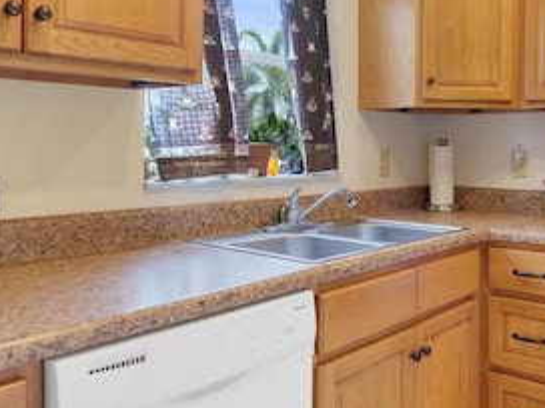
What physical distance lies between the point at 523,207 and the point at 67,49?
2.10 metres

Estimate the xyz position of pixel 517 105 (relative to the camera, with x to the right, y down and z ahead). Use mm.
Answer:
(1036, -417, 2366)

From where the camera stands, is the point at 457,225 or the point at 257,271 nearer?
the point at 257,271

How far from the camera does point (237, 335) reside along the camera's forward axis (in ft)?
4.17

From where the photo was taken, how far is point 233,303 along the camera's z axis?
4.21 feet

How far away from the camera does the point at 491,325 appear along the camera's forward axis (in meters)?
2.15

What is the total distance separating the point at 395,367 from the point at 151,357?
875mm

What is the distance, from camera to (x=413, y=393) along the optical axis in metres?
1.84

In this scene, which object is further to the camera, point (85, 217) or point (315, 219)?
point (315, 219)

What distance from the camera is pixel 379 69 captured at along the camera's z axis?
251 centimetres

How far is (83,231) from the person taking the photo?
1731 mm

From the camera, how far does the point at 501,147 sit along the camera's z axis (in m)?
2.73

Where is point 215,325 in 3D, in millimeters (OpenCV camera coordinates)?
(-107, 239, 1240)

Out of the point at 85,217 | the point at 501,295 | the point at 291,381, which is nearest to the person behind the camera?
the point at 291,381

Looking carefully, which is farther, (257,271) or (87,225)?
(87,225)

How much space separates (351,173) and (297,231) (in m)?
0.54

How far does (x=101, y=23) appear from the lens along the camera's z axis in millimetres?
1383

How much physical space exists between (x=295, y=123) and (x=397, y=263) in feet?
3.09

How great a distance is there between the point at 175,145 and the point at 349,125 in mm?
868

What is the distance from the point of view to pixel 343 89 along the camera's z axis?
255cm

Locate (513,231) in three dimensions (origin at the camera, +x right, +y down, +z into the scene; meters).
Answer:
(0.88, 0.10, 2.07)

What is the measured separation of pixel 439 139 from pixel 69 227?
74.6 inches

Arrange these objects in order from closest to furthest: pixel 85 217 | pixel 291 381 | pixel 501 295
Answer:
1. pixel 291 381
2. pixel 85 217
3. pixel 501 295
